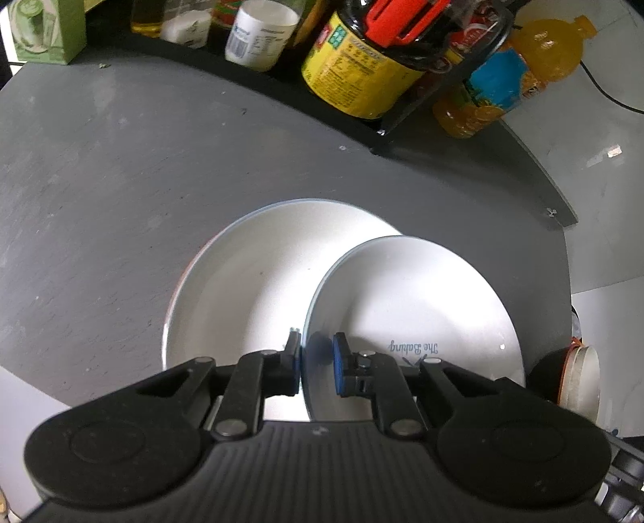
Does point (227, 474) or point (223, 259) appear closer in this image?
point (227, 474)

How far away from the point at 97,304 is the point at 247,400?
151 mm

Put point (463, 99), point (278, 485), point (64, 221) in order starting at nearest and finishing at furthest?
point (278, 485)
point (64, 221)
point (463, 99)

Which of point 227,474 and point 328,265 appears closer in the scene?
point 227,474

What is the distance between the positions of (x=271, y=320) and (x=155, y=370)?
0.278 ft

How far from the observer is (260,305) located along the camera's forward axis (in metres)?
0.195

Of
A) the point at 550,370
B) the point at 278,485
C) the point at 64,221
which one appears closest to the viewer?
the point at 278,485

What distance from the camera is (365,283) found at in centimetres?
18.3

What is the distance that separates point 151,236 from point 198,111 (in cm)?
11.8

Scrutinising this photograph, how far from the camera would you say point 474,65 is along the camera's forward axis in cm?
16.8

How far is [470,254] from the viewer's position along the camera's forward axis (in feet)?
1.068

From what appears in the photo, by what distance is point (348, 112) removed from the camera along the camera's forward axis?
25.0 cm

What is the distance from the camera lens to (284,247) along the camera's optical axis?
0.203 m

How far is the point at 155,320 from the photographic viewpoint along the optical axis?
17.1 centimetres

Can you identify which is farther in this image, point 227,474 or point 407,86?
point 407,86

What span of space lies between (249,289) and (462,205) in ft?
0.939

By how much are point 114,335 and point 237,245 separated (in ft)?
0.330

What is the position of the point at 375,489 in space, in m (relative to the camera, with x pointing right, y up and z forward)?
(0.010, -0.039, 0.041)

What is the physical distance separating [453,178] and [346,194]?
0.593 ft

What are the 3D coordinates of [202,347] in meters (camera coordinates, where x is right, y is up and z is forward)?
(-0.067, -0.047, 0.163)

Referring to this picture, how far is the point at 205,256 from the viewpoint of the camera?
6.31 inches

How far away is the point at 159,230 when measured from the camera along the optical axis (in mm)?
185

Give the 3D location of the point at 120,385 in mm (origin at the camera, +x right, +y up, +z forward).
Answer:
(-125, -75, 150)
